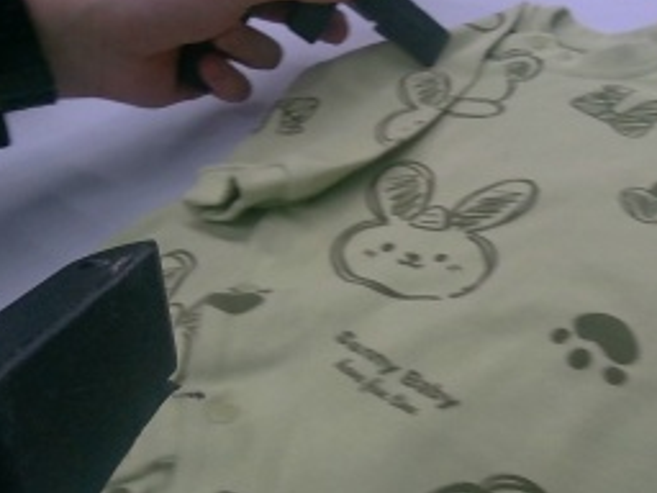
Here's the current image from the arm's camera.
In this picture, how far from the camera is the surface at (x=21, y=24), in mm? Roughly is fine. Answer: 281 mm
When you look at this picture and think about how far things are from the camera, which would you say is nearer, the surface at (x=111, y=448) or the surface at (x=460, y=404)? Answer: the surface at (x=111, y=448)
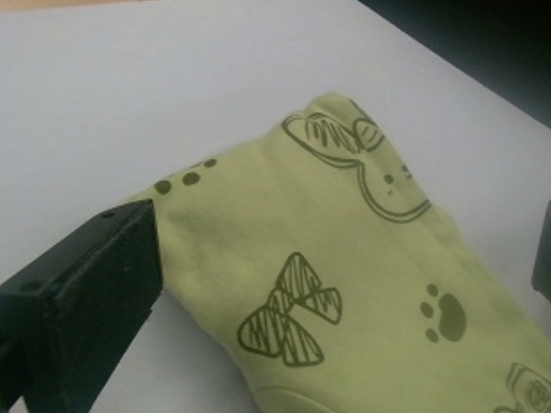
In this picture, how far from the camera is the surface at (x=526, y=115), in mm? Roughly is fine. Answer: 411 mm
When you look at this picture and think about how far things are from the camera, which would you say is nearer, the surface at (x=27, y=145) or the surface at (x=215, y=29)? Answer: the surface at (x=27, y=145)
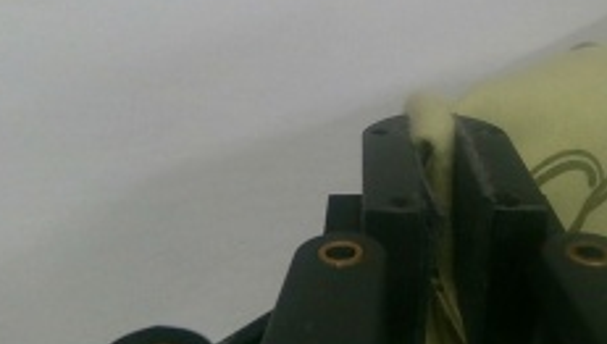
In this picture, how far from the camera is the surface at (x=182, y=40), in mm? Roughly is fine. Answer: 204 mm
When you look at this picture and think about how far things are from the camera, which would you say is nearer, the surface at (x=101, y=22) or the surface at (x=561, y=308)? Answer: the surface at (x=561, y=308)
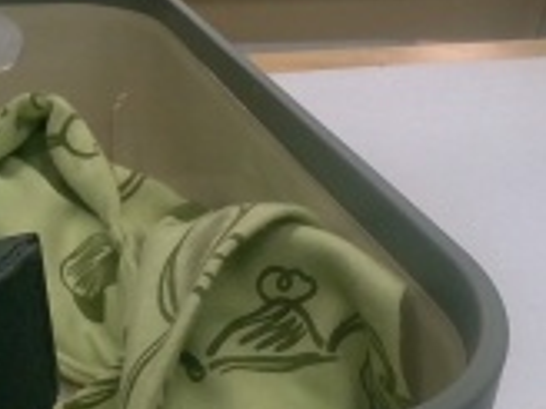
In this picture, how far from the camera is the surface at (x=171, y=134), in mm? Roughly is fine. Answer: 287 mm
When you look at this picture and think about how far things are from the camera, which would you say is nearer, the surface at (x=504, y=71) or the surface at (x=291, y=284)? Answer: the surface at (x=291, y=284)
